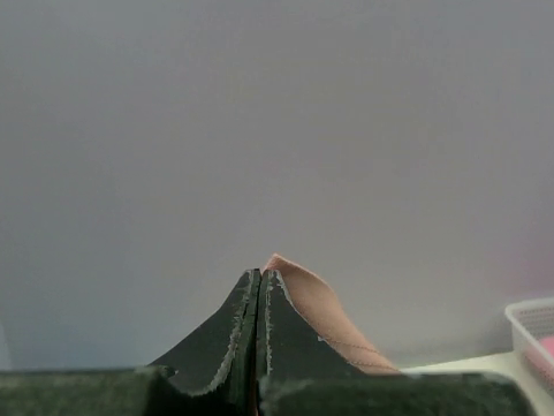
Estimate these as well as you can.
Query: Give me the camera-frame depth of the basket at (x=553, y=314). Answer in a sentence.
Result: It's roughly 972 mm from the lens.
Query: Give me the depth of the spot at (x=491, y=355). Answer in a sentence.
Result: It's roughly 970 mm from the lens.
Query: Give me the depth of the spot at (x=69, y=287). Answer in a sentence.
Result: It's roughly 735 mm from the lens.
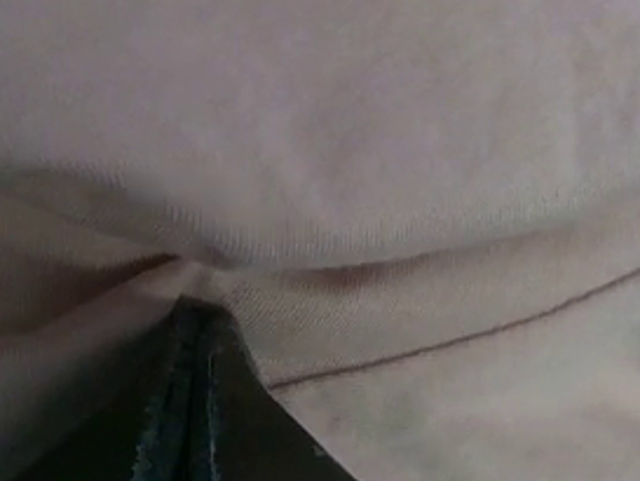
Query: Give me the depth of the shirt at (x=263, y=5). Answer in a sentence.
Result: It's roughly 124 mm from the lens.
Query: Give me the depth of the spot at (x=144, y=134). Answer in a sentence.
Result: It's roughly 120 mm from the lens.
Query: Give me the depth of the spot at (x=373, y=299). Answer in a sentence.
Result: It's roughly 146 mm from the lens.
